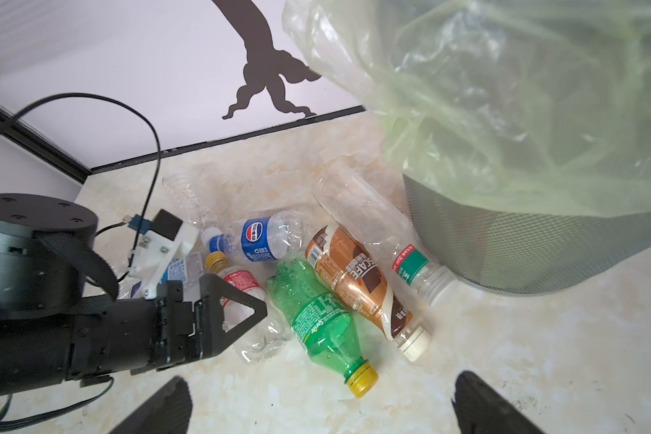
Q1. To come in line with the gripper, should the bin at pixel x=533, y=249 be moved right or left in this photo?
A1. Left

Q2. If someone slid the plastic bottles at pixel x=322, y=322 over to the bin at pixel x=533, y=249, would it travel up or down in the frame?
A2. Up

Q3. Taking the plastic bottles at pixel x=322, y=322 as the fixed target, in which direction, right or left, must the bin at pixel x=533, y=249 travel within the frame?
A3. Left

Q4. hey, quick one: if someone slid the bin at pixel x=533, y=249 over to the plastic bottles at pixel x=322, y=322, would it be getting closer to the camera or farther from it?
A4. Farther

